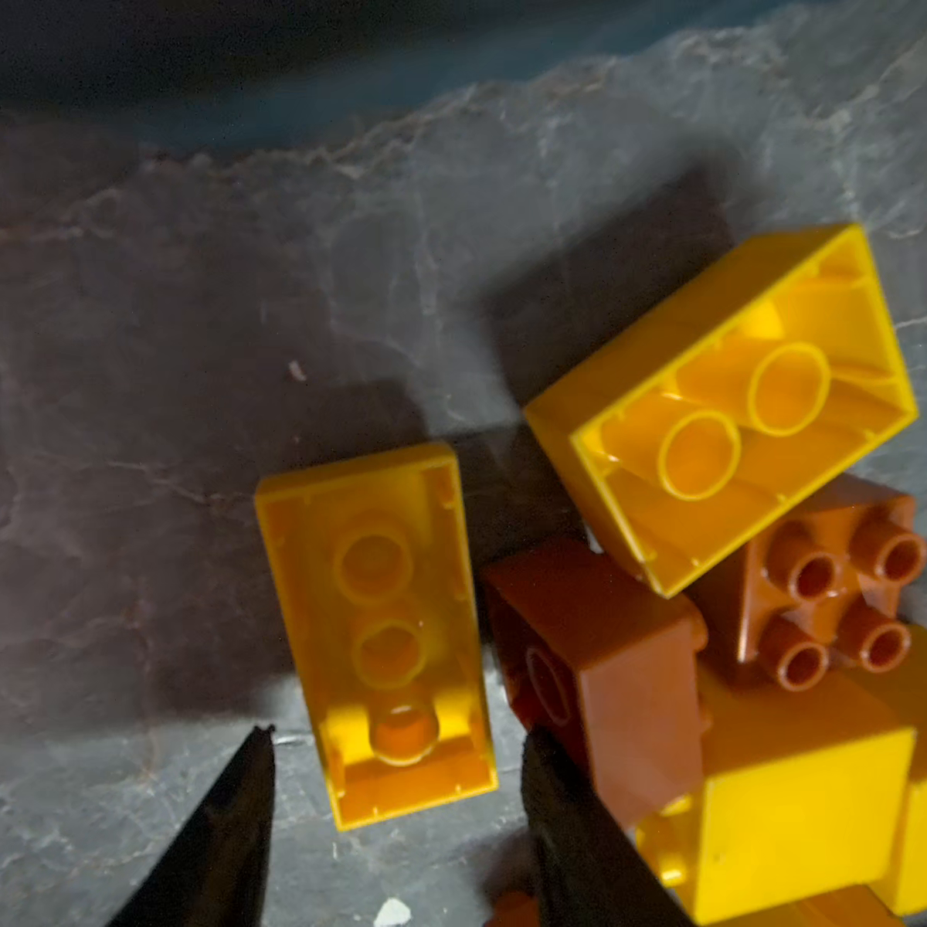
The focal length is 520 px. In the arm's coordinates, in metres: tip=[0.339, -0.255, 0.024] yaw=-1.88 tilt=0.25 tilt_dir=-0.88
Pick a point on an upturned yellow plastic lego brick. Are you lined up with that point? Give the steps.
Upturned yellow plastic lego brick: pixel (378, 626)
Going straight down, the gripper lands at: (394, 761)
Gap right in the image ≈ -0.002 m
Gap up in the image ≈ 0.027 m
Image right, in the arm's axes = (cos(yaw), sin(yaw)) = (cos(-1.88), sin(-1.88)) = (-0.304, -0.953)
Image up, in the arm's axes = (-sin(yaw), cos(yaw)) = (0.953, -0.304)
Move = gap right · image right + gap up · image up = -0.002 · (-0.304, -0.953) + 0.027 · (0.953, -0.304) = (0.026, -0.006) m
New position = tip + move = (0.339, -0.255) + (0.026, -0.006) = (0.365, -0.261) m
Distance to move = √(0.026² + (-0.006)²) = 0.027 m
Lined up (within 0.02 m)? 0.027 ≥ 0.02, so no
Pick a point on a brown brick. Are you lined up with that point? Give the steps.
Brown brick: pixel (602, 642)
Going straight down, the gripper lands at: (394, 761)
Gap right in the image ≈ 0.029 m
Gap up in the image ≈ 0.029 m
Image right, in the arm's axes = (cos(yaw), sin(yaw)) = (cos(-1.88), sin(-1.88)) = (-0.304, -0.953)
Image up, in the arm's axes = (-sin(yaw), cos(yaw)) = (0.953, -0.304)
Move = gap right · image right + gap up · image up = 0.029 · (-0.304, -0.953) + 0.029 · (0.953, -0.304) = (0.019, -0.036) m
New position = tip + move = (0.339, -0.255) + (0.019, -0.036) = (0.358, -0.291) m
Distance to move = √(0.019² + (-0.036)²) = 0.041 m
Lined up (within 0.02 m)? 0.041 ≥ 0.02, so no
